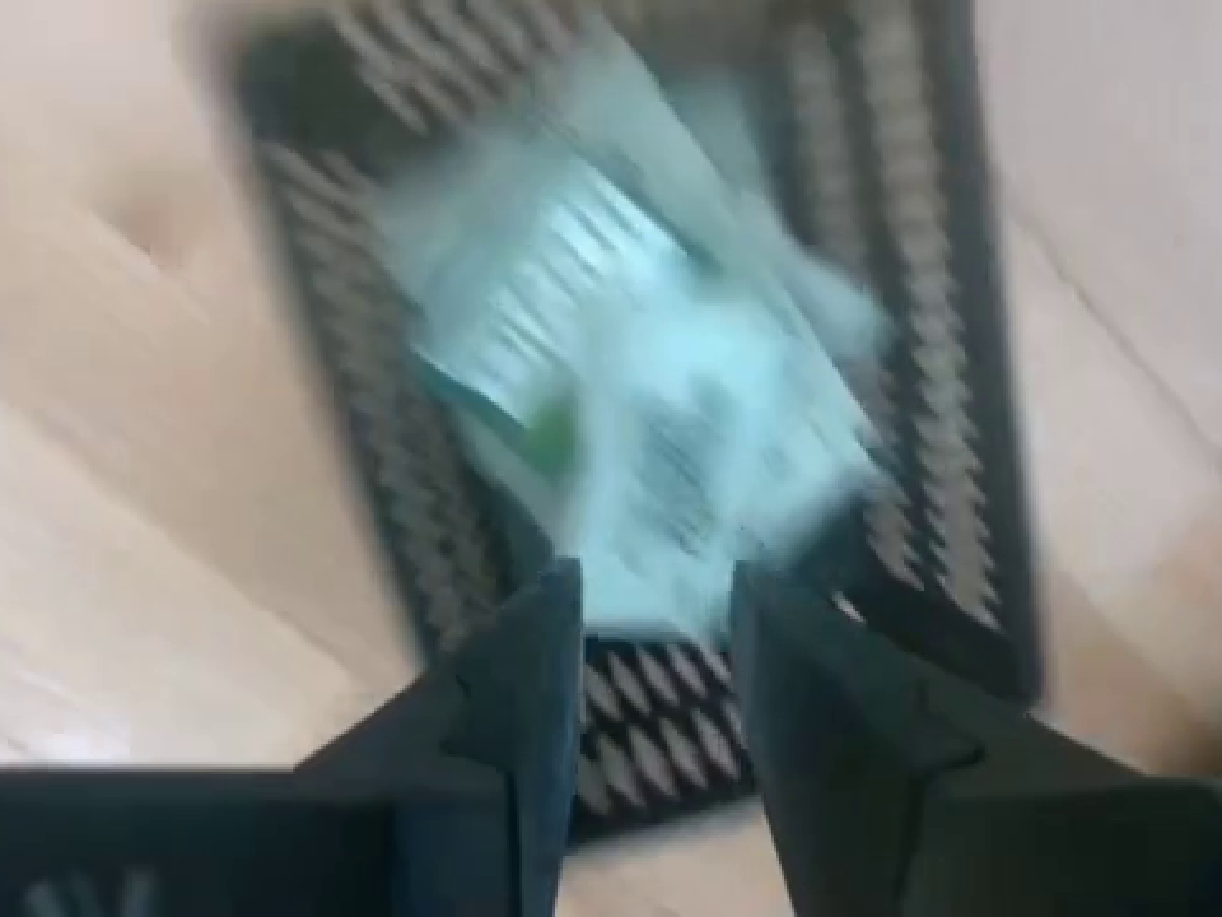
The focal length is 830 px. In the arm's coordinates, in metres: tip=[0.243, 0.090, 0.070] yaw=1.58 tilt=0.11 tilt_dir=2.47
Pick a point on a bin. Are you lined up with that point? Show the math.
Bin: at (961, 332)
Where the gripper would land: (615, 491)
Error right in the picture ≈ 0.059 m
Error up in the picture ≈ 0.029 m
Picture right, in the arm's axes = (cos(yaw), sin(yaw)) = (cos(1.58), sin(1.58)) = (-0.009, 1.000)
Picture up, in the arm's axes = (-sin(yaw), cos(yaw)) = (-1.000, -0.009)
Move = error right × picture right + error up × picture up = 0.059 × (-0.009, 1.000) + 0.029 × (-1.000, -0.009) = (-0.030, 0.059) m
Goal = tip + move = (0.243, 0.090) + (-0.030, 0.059) = (0.213, 0.149) m
Length of the move = √((-0.030)² + 0.059²) = 0.066 m
Lined up (within 0.02 m)? 0.066 ≥ 0.02, so no
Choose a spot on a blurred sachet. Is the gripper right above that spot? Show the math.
Blurred sachet: at (630, 357)
Where the gripper would land: (615, 491)
Error right in the picture ≈ 0.002 m
Error up in the picture ≈ 0.024 m
Picture right, in the arm's axes = (cos(yaw), sin(yaw)) = (cos(1.58), sin(1.58)) = (-0.009, 1.000)
Picture up, in the arm's axes = (-sin(yaw), cos(yaw)) = (-1.000, -0.009)
Move = error right × picture right + error up × picture up = 0.002 × (-0.009, 1.000) + 0.024 × (-1.000, -0.009) = (-0.024, 0.002) m
Goal = tip + move = (0.243, 0.090) + (-0.024, 0.002) = (0.219, 0.092) m
Length of the move = √((-0.024)² + 0.002²) = 0.024 m
Lined up (within 0.02 m)? 0.024 ≥ 0.02, so no
